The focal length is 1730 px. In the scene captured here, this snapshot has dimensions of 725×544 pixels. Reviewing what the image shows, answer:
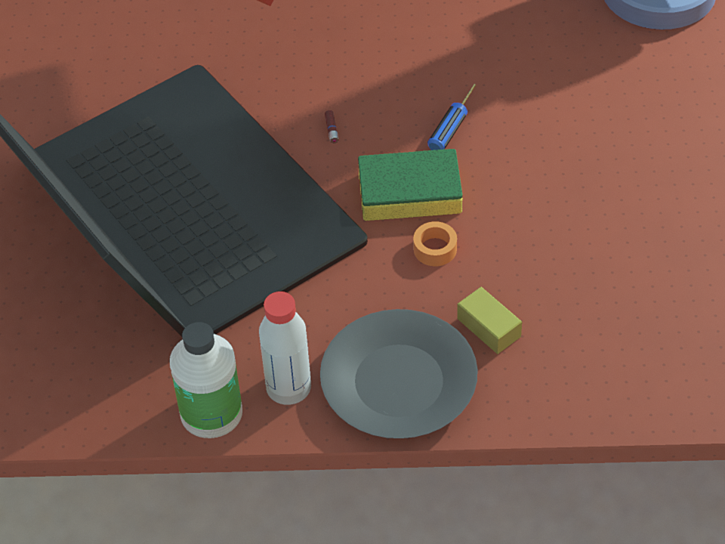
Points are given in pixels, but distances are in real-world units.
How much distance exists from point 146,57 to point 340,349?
0.509 m

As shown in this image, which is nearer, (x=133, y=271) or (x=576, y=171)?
(x=133, y=271)

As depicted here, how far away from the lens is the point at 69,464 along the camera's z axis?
1.741 meters

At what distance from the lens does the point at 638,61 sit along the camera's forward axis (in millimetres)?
2062

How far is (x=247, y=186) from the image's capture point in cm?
194.1

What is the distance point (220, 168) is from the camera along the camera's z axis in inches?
77.13

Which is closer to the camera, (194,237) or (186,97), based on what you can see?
(194,237)

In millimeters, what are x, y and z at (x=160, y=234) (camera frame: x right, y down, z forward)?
(-222, -41, 1899)

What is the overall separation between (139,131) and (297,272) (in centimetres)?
28.3

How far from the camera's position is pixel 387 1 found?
7.019 feet

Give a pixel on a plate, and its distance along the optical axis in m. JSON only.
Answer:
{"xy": [399, 373], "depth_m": 1.785}

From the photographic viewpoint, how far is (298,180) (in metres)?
1.944

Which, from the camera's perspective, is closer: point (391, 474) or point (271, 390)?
point (271, 390)

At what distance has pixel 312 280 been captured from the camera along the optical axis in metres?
1.870

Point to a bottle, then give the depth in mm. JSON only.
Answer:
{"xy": [284, 350], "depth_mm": 1697}

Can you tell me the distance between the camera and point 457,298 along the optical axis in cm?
184.9

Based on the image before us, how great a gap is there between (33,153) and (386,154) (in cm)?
38.8

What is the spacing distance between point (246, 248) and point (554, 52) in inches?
18.49

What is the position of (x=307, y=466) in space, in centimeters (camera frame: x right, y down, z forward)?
(-5.5, 19.6, 174.8)
